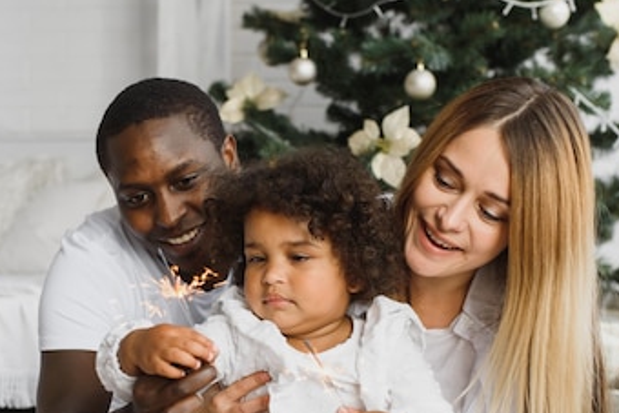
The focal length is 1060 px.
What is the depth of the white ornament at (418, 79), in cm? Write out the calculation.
Opposite edges: (407, 96), (432, 72)
Physical span ≈ 8.0 cm
Span in pixels = sqrt((432 - 407)^2 + (96 - 72)^2) = 35 px
Distance = focal length * physical span / span in pixels = 1060 * 8.0 / 35 = 242.3 cm
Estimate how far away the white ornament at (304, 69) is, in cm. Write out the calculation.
Opposite edges: (303, 49), (303, 85)
Physical span ≈ 9.3 cm
Span in pixels = 85 - 49 = 36 px
Distance = focal length * physical span / span in pixels = 1060 * 9.3 / 36 = 273.8 cm
